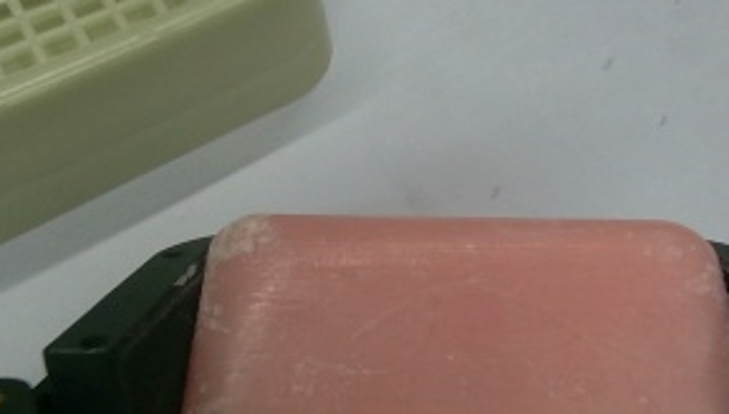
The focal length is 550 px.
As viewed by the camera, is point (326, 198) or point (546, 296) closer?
point (546, 296)

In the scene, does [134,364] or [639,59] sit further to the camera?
[639,59]

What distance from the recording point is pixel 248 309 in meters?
0.070

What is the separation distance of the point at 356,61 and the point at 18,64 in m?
0.080

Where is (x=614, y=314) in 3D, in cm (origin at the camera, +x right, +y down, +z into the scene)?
(3.2, 1.4, 6.8)

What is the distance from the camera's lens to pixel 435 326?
2.65 inches

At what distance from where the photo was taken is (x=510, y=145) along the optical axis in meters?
0.136

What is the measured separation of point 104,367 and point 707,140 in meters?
0.143

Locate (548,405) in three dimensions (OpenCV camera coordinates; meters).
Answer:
(0.022, 0.024, 0.063)

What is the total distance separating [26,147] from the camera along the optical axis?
0.371 ft

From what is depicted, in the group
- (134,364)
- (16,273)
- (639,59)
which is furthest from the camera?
(639,59)

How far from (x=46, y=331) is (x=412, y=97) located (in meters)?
0.100

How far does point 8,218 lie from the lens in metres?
0.122

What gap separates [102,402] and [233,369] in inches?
0.58

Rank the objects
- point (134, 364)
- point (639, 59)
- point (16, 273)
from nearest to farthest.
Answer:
1. point (134, 364)
2. point (16, 273)
3. point (639, 59)

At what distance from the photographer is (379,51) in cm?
15.1

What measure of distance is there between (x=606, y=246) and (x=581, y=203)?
2.32 inches

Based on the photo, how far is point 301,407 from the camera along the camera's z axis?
64mm

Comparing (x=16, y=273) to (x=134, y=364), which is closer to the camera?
(x=134, y=364)

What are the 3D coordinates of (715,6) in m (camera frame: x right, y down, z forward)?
(0.104, -0.060, 0.159)

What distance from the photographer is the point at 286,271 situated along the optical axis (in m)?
0.072

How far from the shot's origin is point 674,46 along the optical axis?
0.151 m
